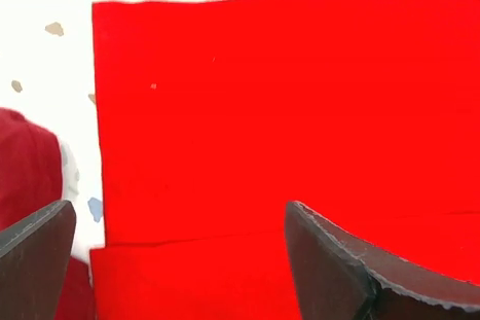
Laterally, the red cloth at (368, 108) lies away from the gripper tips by 15.2 centimetres right.
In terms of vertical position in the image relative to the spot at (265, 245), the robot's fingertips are further up.
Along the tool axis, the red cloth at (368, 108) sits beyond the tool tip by 16.6 centimetres.
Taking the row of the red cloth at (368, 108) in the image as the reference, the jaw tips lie below it.
